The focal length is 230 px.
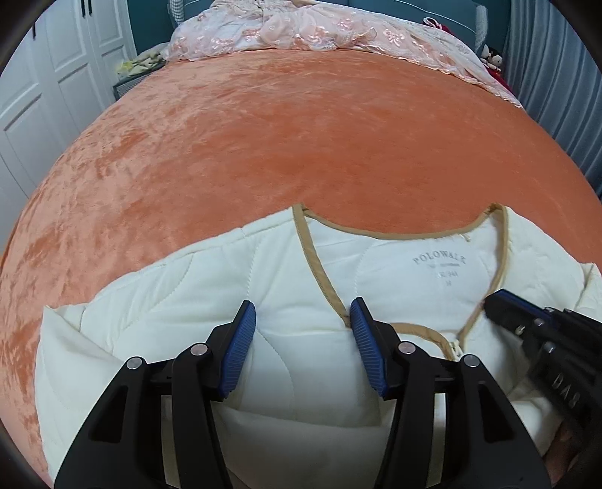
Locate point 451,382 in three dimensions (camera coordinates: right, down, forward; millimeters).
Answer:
(51, 48, 57)

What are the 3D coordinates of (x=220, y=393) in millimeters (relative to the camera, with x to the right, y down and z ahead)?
(-26, 47, 59)

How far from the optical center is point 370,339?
0.276 ft

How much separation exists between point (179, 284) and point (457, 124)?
0.417m

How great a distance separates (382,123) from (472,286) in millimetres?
215

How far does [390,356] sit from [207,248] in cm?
11.4

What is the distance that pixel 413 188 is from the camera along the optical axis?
0.178 meters

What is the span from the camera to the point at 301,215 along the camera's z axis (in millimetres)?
148

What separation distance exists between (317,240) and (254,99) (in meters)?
0.260

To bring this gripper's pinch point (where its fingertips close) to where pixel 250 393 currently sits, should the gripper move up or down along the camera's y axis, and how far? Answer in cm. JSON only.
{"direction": "down", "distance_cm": 3.4}

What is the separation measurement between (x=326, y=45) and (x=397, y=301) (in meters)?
0.838

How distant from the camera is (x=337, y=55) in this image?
0.517m

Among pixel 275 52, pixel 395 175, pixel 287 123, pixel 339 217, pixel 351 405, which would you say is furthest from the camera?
pixel 275 52

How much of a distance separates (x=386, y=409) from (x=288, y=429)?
0.047 m

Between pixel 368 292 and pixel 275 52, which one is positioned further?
pixel 275 52

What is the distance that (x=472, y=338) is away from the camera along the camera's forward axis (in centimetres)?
10.2

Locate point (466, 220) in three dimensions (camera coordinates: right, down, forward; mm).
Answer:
(139, -20, 160)

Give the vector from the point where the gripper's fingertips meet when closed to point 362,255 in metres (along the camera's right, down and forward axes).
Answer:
(0.036, -0.028, 0.005)

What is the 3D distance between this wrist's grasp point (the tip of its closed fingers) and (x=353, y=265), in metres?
0.037

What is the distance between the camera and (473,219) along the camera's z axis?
0.530 ft

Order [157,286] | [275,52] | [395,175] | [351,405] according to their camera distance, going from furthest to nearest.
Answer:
[275,52]
[395,175]
[157,286]
[351,405]

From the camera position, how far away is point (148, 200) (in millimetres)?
169

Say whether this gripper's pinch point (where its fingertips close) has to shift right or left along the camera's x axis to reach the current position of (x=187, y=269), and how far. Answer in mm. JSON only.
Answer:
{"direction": "left", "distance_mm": 67}

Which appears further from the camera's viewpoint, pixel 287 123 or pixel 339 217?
pixel 287 123

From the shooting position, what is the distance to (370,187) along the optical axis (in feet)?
0.579

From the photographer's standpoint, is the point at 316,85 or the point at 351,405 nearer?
the point at 351,405

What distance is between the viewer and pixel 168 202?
16.7 cm
